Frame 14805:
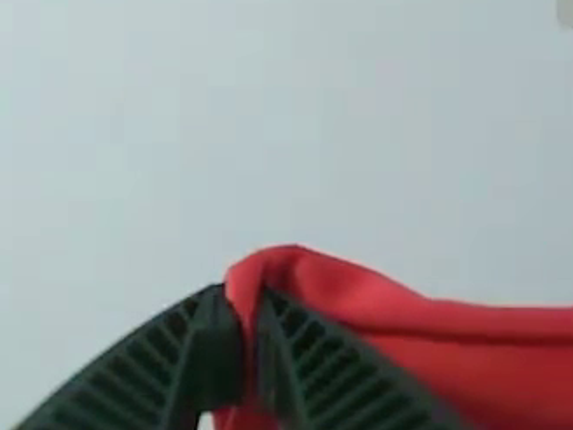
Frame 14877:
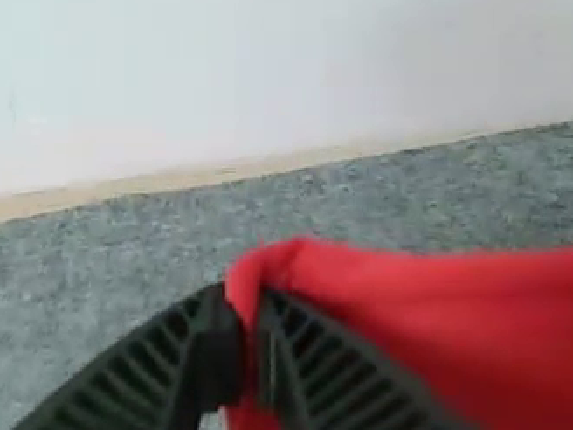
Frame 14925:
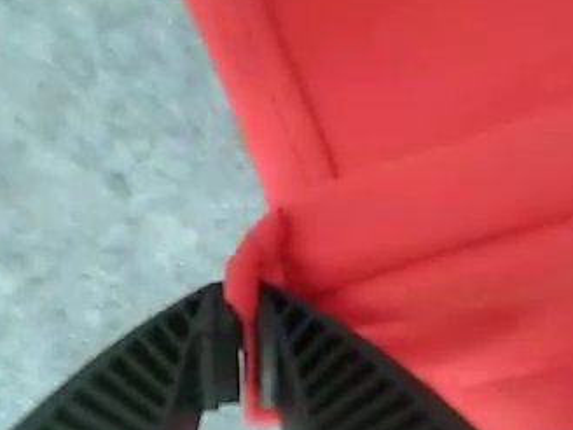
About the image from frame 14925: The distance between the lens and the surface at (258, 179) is 0.187 m.
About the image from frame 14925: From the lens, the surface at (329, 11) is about 0.162 m away.
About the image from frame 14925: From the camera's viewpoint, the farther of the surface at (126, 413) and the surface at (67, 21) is the surface at (67, 21).
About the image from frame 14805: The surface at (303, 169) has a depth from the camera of 0.595 m.
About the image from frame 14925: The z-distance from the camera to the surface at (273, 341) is 0.121 m.
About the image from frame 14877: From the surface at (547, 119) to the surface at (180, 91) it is 0.162 m.
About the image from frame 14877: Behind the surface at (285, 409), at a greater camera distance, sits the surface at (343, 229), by 0.221 m.
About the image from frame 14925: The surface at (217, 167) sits 0.188 m from the camera.
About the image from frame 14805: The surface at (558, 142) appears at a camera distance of 0.580 m.
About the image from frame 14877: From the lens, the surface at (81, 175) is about 0.371 m away.
